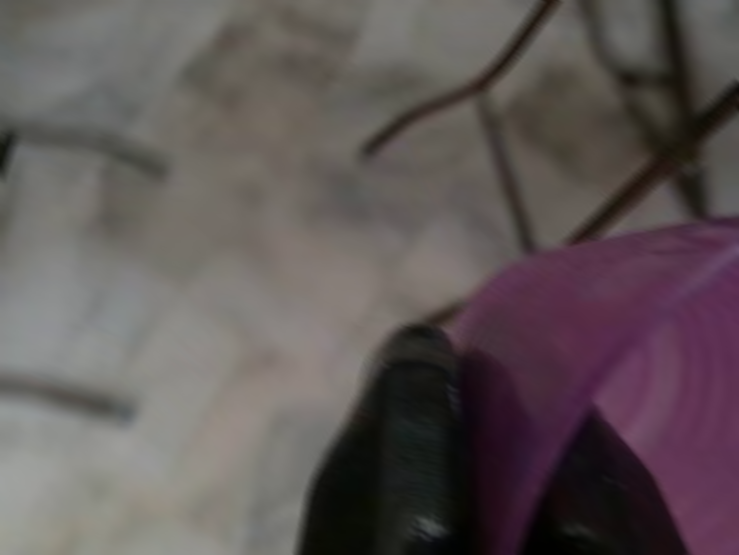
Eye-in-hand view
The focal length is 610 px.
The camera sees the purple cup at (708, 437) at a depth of 13 centimetres.
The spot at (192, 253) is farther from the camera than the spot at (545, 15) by 13 centimetres.
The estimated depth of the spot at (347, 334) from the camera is 89 centimetres.
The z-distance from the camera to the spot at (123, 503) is 80 centimetres.
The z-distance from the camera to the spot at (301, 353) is 88 centimetres.
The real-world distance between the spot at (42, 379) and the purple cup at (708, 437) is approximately 94 centimetres.
